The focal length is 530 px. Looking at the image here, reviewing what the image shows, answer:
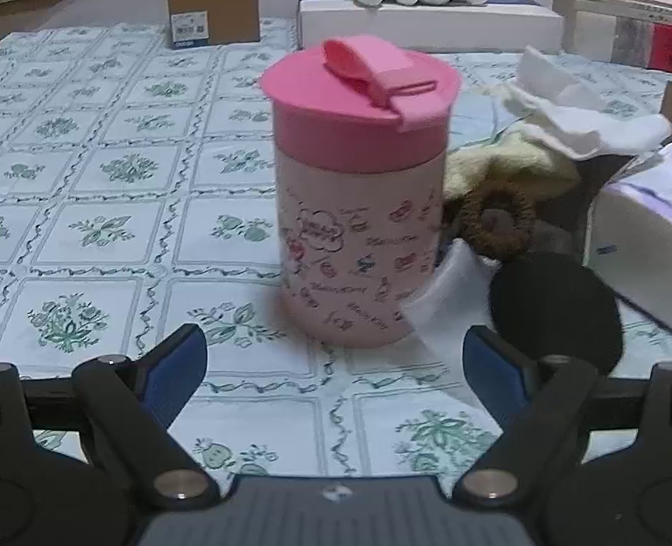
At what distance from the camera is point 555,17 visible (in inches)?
23.87

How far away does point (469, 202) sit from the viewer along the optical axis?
0.308 m

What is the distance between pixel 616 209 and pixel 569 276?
54 millimetres

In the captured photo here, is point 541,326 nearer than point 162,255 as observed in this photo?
Yes

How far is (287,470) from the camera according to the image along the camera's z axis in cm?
22.5

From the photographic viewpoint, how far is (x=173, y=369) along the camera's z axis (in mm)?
120

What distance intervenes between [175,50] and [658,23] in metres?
0.700

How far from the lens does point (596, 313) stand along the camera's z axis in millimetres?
254

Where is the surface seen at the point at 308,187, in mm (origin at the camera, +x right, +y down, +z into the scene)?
(-12, -38, 230)

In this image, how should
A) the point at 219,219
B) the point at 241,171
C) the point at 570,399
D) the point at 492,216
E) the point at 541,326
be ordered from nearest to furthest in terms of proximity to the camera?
the point at 570,399 → the point at 541,326 → the point at 492,216 → the point at 219,219 → the point at 241,171

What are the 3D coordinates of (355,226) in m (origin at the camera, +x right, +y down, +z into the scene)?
(0.009, -0.021, 0.234)

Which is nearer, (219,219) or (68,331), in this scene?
(68,331)

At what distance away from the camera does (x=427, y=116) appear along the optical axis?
0.194m

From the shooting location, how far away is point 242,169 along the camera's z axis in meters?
0.408

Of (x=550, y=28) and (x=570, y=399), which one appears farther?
(x=550, y=28)

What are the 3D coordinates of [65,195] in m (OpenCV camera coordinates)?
(-0.214, -0.056, 0.376)

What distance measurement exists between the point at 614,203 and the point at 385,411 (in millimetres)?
177

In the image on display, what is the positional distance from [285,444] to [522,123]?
0.261 metres

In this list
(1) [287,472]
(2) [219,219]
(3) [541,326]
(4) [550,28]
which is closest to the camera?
(1) [287,472]

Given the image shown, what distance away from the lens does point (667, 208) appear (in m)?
0.256

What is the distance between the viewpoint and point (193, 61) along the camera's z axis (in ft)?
1.986

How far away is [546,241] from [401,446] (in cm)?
15.2

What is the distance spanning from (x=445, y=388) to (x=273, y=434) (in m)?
0.089
